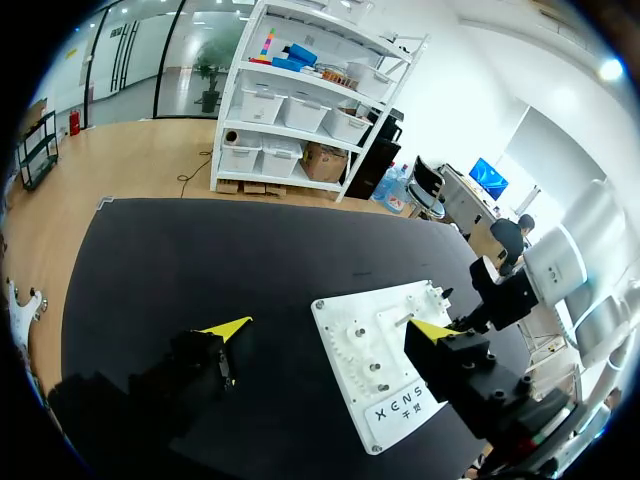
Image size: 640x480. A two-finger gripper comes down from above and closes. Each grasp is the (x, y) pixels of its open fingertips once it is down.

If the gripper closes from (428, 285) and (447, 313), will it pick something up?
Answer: Yes

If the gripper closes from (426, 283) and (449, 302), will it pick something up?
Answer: Yes

